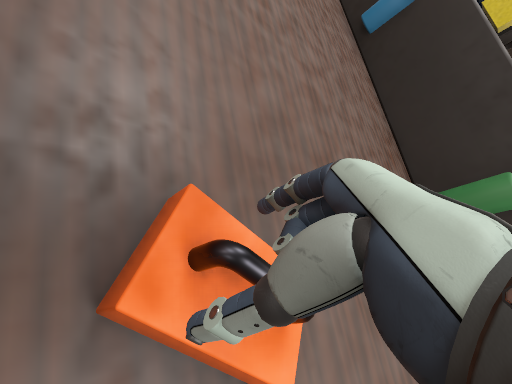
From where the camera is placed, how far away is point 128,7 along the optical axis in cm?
25.0

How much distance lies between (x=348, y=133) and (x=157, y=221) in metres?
0.491

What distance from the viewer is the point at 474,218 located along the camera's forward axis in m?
0.060

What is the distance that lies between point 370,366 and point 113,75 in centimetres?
41.5

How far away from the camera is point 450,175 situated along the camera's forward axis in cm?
74.4

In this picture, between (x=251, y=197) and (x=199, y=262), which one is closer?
(x=199, y=262)

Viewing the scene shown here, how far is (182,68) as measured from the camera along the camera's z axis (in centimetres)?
27.3

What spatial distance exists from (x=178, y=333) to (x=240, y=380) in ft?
0.292

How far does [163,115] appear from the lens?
0.234 m

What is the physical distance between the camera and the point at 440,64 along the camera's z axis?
78.2 centimetres

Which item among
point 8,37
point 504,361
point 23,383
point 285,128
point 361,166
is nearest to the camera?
point 504,361

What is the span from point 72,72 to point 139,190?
0.320ft

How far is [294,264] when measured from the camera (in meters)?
0.083

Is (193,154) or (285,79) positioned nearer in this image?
(193,154)

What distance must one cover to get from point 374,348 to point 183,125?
0.360 meters

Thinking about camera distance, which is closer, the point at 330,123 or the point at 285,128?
the point at 285,128

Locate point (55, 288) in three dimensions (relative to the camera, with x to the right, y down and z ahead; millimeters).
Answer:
(-108, 52, 142)

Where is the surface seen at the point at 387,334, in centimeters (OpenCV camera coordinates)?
(3.1, 3.4, 6.3)

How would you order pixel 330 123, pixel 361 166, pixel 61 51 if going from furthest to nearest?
pixel 330 123 > pixel 61 51 > pixel 361 166

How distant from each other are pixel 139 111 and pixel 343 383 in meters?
0.333

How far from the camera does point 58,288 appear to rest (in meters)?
0.143

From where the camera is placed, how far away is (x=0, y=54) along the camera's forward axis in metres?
0.162

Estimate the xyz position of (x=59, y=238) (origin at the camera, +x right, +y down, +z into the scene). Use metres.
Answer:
(-0.113, 0.027, 0.151)
